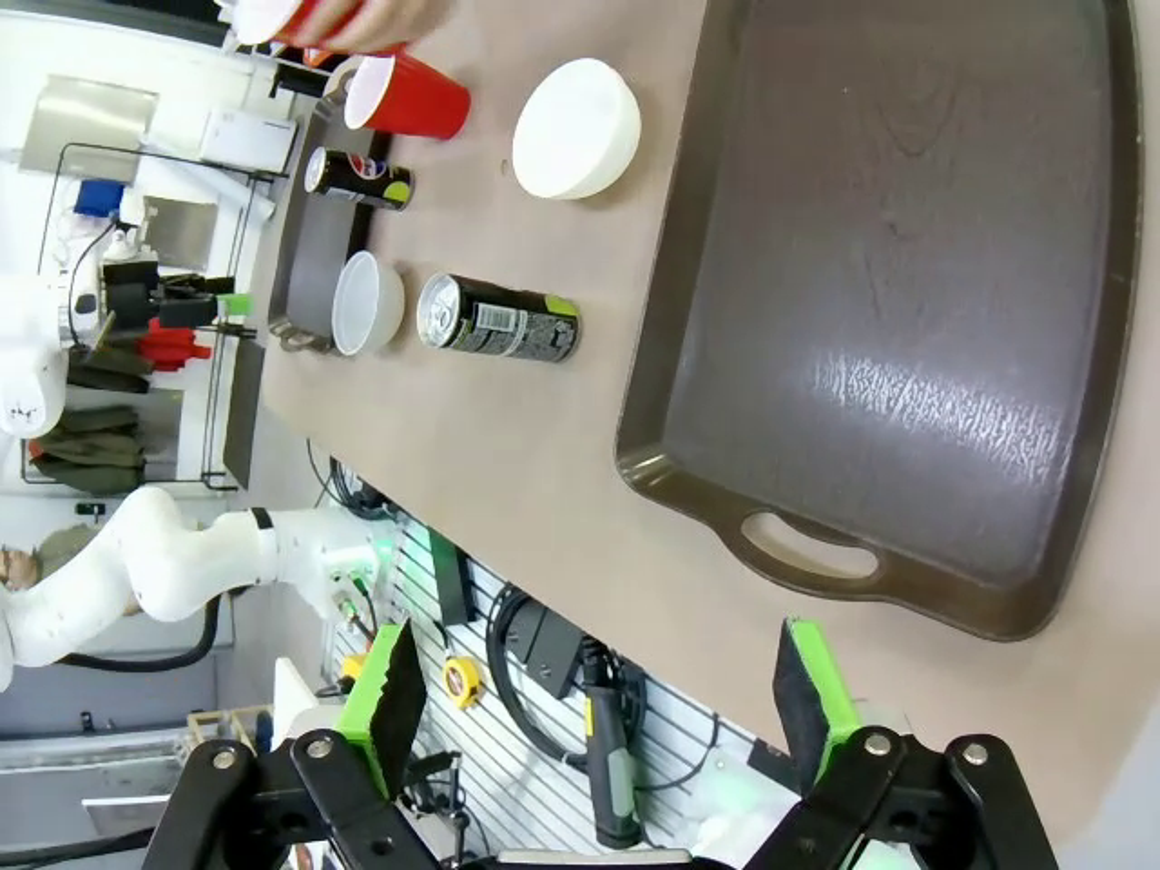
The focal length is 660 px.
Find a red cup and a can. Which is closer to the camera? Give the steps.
Red cup: at (401, 95), depth ≈ 56.3 cm
Can: at (468, 316), depth ≈ 42.4 cm
Depths: 42.4 < 56.3
Closer to the camera: can
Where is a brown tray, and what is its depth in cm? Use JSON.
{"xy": [883, 334], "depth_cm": 32.8}
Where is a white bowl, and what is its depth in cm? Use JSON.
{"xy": [577, 131], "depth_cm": 43.7}
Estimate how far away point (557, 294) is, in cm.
51.9
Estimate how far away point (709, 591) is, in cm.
41.0
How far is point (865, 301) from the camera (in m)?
0.336
